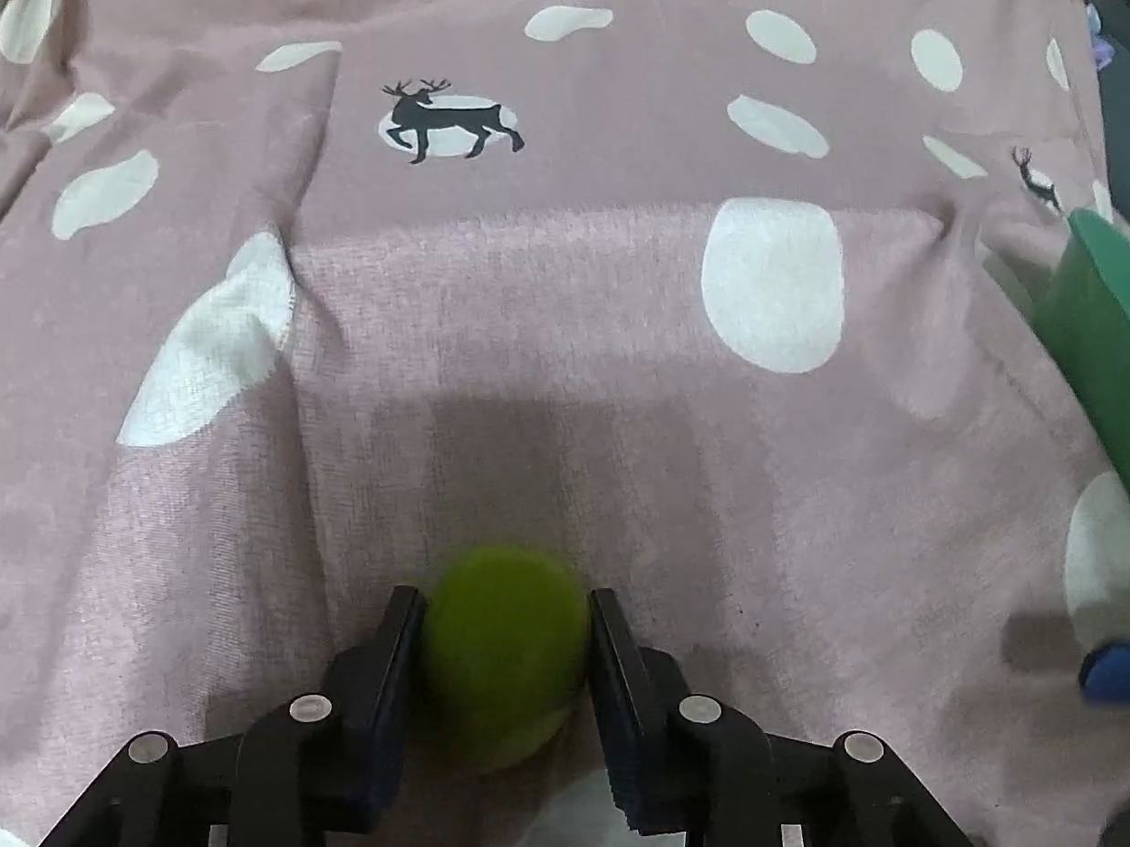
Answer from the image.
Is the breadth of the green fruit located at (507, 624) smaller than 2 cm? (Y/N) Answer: N.
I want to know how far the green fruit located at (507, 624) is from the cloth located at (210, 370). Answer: Roughly 9.1 cm.
